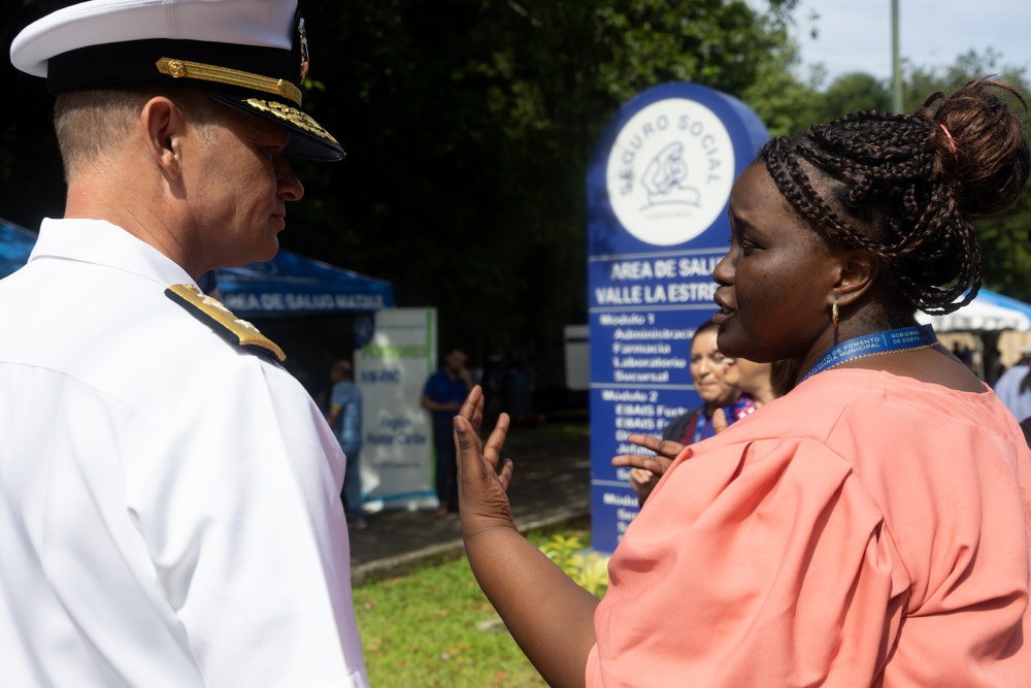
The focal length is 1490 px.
**Question:** i need the depth for the background person at column 702, row 415
(Unit: m)
**Answer:** 4.62 m

